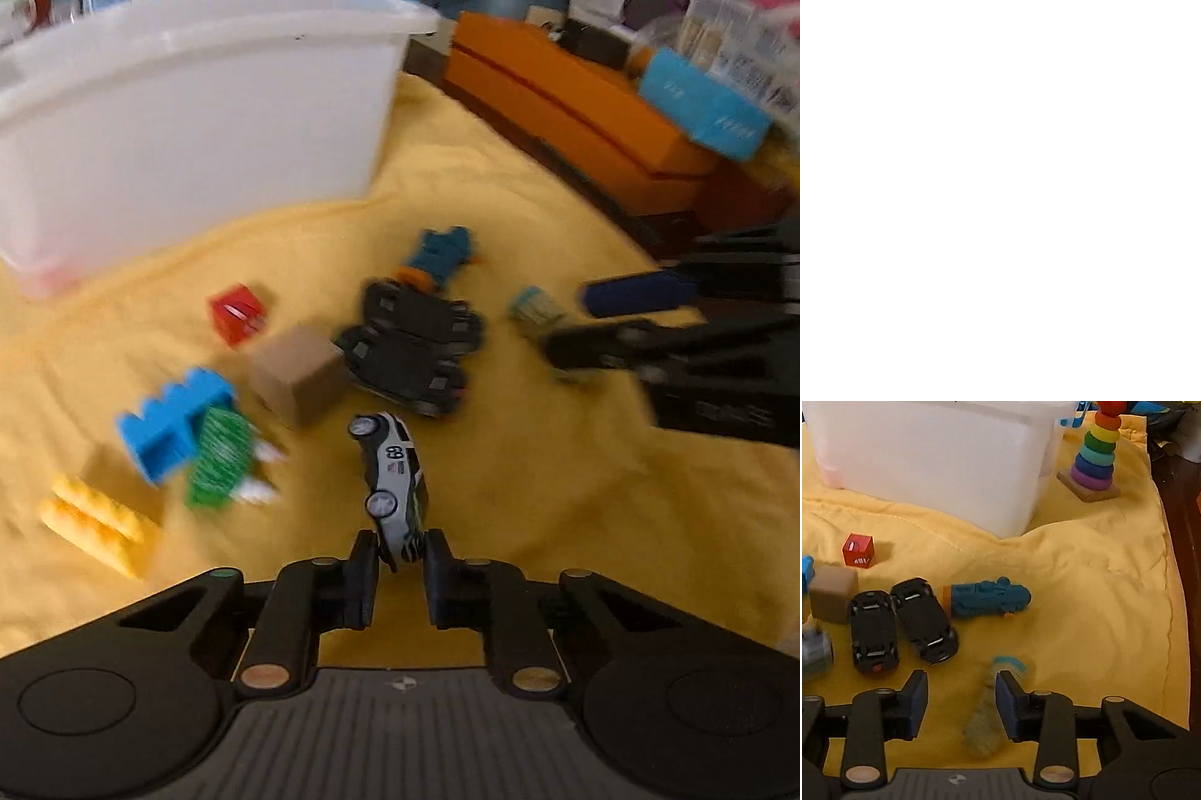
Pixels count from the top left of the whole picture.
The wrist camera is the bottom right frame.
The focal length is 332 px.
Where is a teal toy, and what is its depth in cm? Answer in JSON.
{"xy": [988, 597], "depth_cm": 23.0}
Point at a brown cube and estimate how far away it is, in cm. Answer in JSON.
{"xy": [832, 593], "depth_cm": 21.3}
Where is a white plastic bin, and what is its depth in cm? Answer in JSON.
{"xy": [934, 445], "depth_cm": 23.9}
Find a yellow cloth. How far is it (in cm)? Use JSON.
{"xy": [1090, 587], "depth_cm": 25.1}
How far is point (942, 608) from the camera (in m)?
0.227
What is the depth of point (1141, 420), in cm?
40.5
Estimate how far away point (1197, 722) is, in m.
0.198
